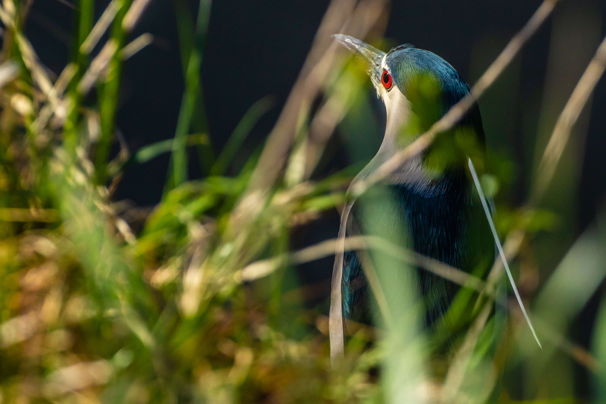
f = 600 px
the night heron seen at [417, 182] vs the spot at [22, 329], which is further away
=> The spot at [22, 329] sits farther back.
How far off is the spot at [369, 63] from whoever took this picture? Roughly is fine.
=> Somewhere near 54 centimetres.
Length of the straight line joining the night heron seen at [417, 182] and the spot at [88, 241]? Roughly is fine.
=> Roughly 31 centimetres in a straight line.
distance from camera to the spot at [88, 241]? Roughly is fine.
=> Its depth is about 55 centimetres.
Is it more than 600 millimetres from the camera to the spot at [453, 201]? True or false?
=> False
